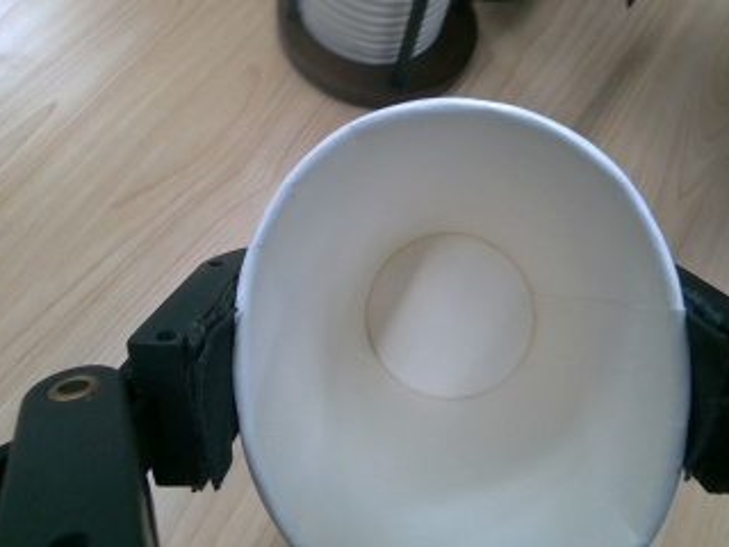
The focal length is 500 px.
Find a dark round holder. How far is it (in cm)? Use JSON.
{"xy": [367, 78], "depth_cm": 24.6}
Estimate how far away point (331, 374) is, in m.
0.109
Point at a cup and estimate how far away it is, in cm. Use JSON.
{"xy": [459, 331], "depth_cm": 14.3}
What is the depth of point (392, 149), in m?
0.087
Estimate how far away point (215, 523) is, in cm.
18.2
